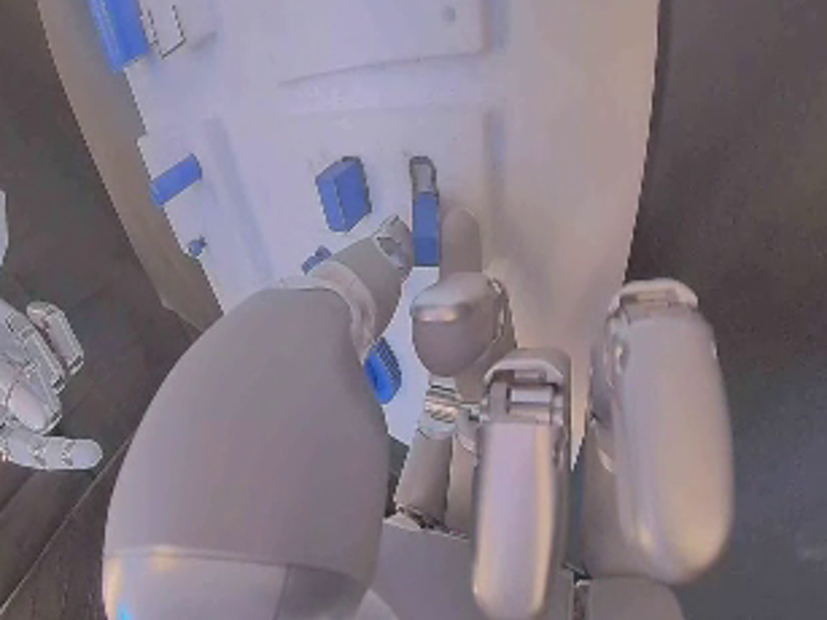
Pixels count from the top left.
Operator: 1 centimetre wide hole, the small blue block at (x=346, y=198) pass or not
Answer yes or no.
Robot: No.
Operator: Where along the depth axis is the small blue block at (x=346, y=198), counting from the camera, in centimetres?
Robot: Around 15.0 centimetres.
